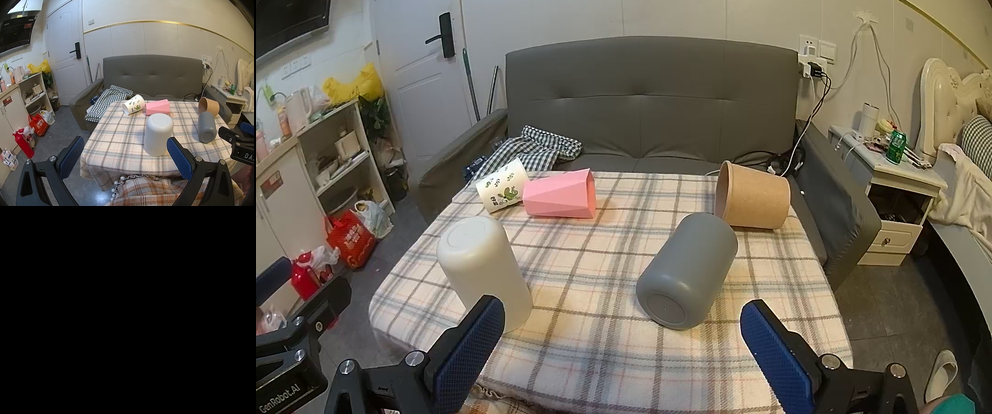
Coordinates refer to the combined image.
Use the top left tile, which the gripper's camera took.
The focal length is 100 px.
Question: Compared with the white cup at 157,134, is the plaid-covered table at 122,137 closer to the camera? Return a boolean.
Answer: False

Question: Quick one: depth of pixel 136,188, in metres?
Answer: 0.143 m.

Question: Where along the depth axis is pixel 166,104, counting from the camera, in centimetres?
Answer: 38.4 cm.

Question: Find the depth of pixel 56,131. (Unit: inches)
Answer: 43.0 in.

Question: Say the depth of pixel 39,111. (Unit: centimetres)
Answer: 111.7 cm.

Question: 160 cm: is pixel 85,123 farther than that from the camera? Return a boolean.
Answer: False

